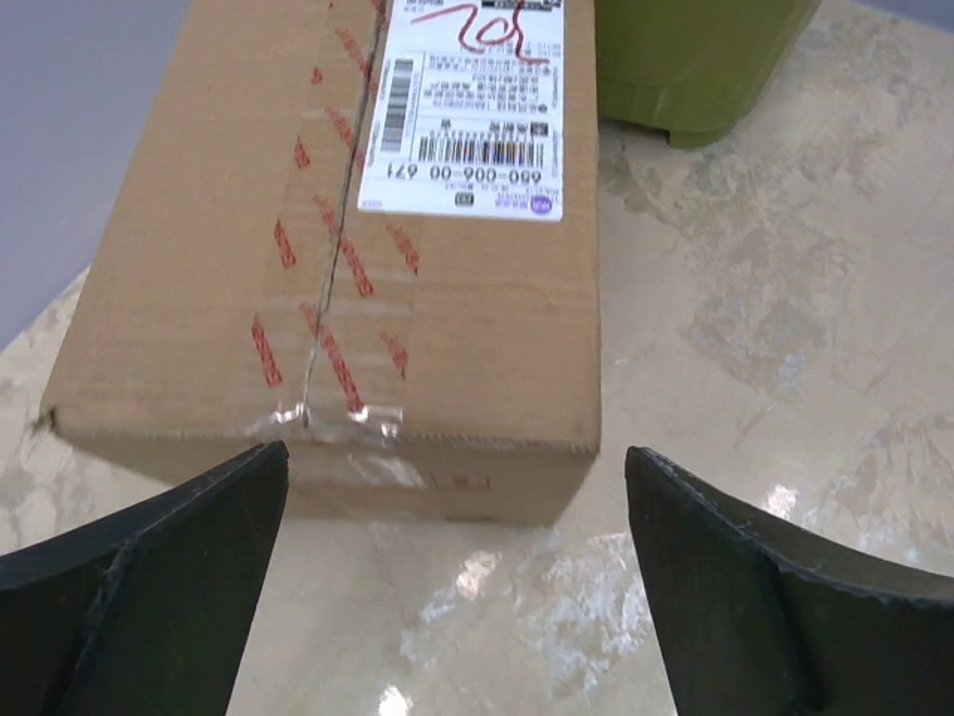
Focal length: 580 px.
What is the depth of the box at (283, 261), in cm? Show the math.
Real span ≈ 17.9 cm
Opposite edges: (96, 261), (598, 261)
Span in the image = 598 − 96 = 502 px
Depth = focal length × real span / span in the image = 580 × 17.9 / 502 = 20.7 cm
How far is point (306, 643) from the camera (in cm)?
32.8
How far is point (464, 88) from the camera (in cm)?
23.3
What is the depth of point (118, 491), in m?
0.366
